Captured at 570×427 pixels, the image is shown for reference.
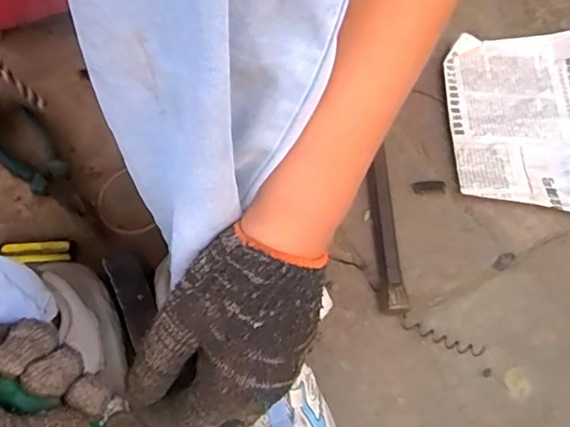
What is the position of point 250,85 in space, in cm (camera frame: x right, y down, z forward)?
(-1.5, -5.5, 23.4)

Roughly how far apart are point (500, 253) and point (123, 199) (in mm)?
358

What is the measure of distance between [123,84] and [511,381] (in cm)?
38.6

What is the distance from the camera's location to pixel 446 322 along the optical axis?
474 mm

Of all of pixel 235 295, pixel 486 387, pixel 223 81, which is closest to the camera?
pixel 223 81

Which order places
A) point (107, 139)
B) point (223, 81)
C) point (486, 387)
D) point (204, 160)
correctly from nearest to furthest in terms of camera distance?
point (223, 81) < point (204, 160) < point (486, 387) < point (107, 139)

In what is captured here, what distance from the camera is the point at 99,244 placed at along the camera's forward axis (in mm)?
495

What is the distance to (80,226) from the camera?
0.502 metres

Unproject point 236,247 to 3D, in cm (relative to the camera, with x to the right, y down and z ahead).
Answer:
(-2.4, 1.7, 27.0)

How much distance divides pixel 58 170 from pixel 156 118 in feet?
1.050

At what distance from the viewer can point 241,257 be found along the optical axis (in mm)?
267

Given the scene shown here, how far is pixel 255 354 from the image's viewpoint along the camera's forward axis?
264 millimetres

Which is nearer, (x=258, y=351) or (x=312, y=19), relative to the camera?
(x=312, y=19)

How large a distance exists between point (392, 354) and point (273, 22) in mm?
333

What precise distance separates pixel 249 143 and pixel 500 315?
315 mm

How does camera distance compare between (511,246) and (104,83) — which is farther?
(511,246)

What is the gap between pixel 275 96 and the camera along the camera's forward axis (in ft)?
0.782

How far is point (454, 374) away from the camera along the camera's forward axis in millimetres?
453

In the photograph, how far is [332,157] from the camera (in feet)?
0.872

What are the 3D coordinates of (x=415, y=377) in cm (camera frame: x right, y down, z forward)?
(10.8, 13.6, 45.4)

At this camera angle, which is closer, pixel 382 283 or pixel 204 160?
pixel 204 160

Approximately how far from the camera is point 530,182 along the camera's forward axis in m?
0.516

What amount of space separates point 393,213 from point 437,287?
3.06 inches
